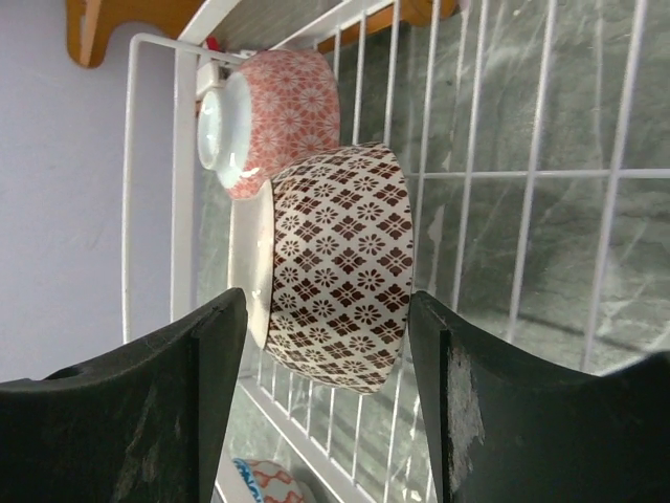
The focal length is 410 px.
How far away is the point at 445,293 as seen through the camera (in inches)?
9.00

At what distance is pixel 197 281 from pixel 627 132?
626 millimetres

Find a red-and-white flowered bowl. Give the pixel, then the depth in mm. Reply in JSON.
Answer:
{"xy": [276, 116], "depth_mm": 223}

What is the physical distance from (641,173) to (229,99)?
20.1cm

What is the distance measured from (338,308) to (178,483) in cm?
7.2

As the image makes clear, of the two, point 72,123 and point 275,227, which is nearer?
point 275,227

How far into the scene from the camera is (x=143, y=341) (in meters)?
0.094

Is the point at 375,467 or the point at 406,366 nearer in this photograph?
the point at 406,366

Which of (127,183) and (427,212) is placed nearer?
(427,212)

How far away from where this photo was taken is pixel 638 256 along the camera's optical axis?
150mm

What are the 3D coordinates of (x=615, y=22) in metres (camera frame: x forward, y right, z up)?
(0.155, 0.104, 0.086)

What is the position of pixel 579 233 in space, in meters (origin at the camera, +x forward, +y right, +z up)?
(0.168, 0.097, 0.006)

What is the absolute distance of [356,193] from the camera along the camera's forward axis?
14.8cm

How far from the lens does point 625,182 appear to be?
15.4 cm

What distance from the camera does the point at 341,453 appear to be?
0.319m

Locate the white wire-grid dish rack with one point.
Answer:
(185, 189)

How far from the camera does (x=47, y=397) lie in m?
0.048

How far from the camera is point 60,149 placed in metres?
0.558

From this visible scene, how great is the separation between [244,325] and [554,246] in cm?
13.3
